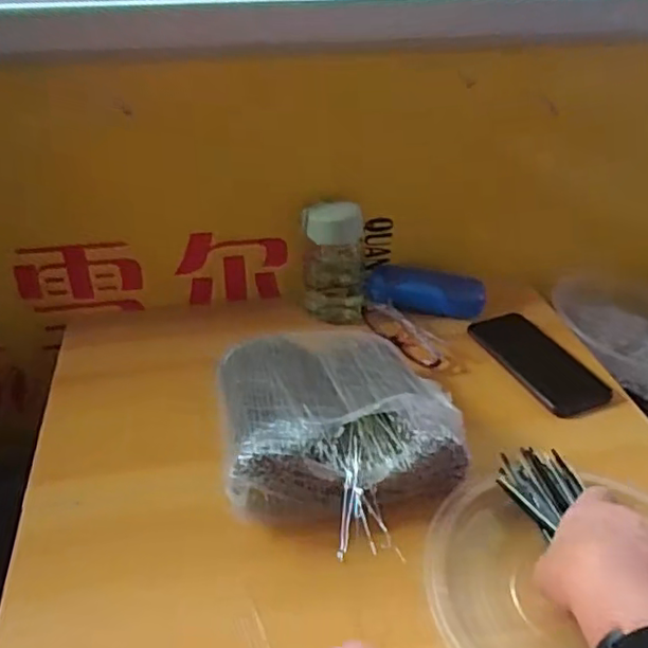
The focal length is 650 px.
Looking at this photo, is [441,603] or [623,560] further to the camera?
[441,603]

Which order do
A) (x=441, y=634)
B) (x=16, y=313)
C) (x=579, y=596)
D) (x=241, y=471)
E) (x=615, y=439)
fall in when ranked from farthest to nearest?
(x=16, y=313) > (x=615, y=439) > (x=241, y=471) > (x=441, y=634) > (x=579, y=596)

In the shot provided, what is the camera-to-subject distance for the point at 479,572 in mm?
502

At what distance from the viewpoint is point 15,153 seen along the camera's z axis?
2.521 feet

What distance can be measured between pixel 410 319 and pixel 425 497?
27.7 centimetres

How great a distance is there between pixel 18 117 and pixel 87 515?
488mm

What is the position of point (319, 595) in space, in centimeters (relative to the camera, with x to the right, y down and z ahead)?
(-0.4, 20.1, 48.2)

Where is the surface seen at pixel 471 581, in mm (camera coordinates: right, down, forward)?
(112, 195, 492)

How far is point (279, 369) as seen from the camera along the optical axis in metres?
0.60

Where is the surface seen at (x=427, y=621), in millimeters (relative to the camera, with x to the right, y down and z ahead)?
(73, 209, 458)

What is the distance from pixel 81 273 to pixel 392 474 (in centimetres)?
44.9

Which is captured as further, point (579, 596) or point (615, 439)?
point (615, 439)

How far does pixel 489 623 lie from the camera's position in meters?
0.47

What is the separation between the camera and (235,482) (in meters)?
0.51

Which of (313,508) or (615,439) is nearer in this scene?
(313,508)

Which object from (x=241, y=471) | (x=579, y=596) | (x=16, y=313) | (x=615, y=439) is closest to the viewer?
(x=579, y=596)

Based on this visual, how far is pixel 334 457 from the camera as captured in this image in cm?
51.3

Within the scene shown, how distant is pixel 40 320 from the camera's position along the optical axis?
0.79m

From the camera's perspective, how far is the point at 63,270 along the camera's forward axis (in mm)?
752

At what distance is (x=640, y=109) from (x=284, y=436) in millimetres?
709

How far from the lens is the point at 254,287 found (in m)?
0.81

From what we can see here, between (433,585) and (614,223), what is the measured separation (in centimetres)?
70.9

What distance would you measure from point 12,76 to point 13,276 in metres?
0.23
